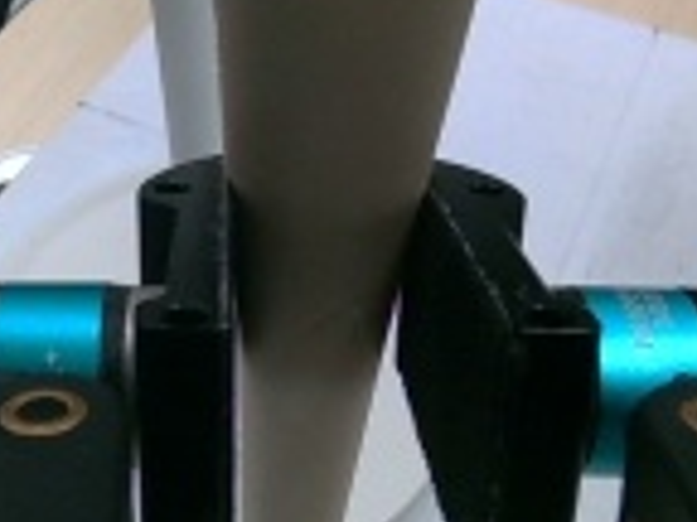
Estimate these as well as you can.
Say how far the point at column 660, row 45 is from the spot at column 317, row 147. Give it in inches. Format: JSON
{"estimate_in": 21.4}

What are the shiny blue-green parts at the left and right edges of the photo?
They are cylindrical, metallic-looking parts attached to the gripper.

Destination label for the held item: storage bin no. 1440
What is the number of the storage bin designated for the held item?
Bin no. 1440

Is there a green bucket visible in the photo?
No, there is no green bucket visible in the photo.

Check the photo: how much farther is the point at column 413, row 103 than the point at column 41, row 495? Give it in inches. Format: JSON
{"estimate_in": 1.0}

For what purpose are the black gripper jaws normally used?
Grasping and holding objects

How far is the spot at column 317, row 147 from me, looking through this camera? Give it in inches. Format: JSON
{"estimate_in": 3.4}

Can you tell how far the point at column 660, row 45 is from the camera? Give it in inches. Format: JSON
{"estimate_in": 23.3}

